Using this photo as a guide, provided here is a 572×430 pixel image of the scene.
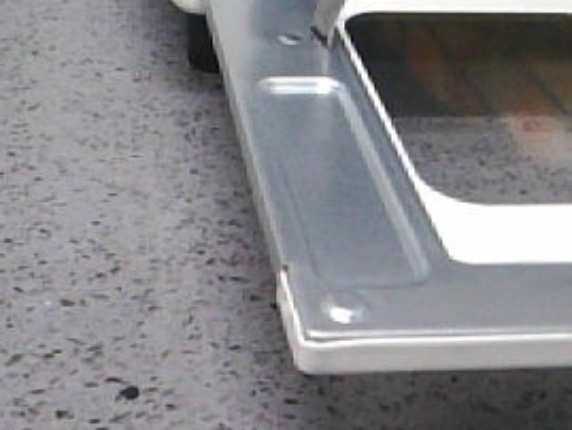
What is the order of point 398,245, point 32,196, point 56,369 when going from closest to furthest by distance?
1. point 398,245
2. point 56,369
3. point 32,196

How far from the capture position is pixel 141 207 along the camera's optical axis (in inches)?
9.94

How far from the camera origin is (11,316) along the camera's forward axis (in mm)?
215

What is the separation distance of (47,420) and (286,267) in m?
0.055

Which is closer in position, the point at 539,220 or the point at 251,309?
the point at 539,220

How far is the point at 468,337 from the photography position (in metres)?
0.163

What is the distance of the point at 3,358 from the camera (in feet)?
0.666

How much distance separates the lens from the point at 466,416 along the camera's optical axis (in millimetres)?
197

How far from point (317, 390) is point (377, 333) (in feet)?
0.140

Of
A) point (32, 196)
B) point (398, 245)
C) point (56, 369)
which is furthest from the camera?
point (32, 196)

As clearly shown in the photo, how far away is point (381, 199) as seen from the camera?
7.58 inches

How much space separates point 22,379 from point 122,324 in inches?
0.99

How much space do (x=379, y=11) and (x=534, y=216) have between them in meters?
0.122

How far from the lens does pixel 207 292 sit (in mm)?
225

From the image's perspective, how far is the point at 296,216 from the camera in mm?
186

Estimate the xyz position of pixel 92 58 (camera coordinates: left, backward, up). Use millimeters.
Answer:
(60, -324, 48)

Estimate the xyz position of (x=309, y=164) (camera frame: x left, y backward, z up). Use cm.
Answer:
(-0.4, -20.1, 0.9)

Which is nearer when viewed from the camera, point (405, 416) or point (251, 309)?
point (405, 416)

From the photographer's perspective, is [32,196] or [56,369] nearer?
[56,369]

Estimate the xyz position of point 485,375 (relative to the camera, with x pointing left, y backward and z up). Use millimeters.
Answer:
(-39, -207, -31)

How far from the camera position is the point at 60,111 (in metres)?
0.293

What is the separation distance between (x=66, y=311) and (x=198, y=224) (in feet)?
0.143

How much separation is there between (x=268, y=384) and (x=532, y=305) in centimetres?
5.6
